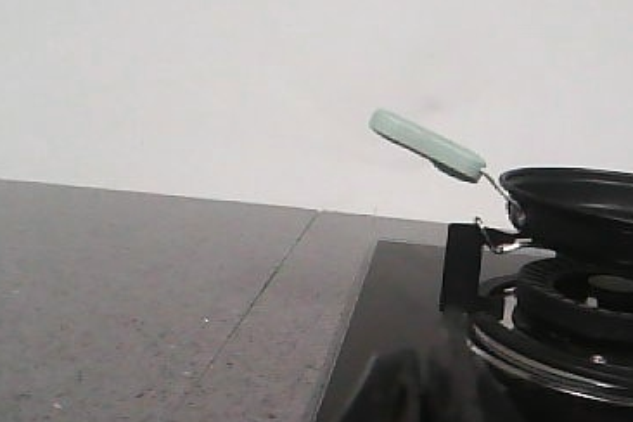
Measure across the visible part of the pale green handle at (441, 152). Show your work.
Physical size ≈ 6.0 cm
Edge pixels: (373, 117), (482, 174)
Size in the image = √((482 − 373)² + (174 − 117)²) = 123 px
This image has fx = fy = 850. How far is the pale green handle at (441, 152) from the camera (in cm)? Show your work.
Depth = focal length × physical size / size in the image = 850 × 6.0 / 123 = 41.5 cm
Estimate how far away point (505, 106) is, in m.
0.733
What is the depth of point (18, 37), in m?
0.720
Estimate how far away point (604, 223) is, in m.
0.397
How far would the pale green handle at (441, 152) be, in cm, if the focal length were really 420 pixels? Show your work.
Depth = focal length × physical size / size in the image = 420 × 6.0 / 123 = 20.5 cm
